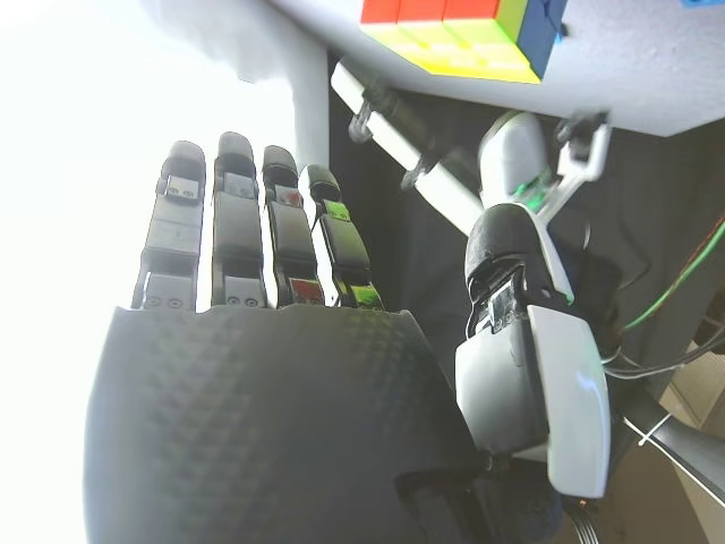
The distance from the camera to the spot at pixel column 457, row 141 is 77.3 cm.
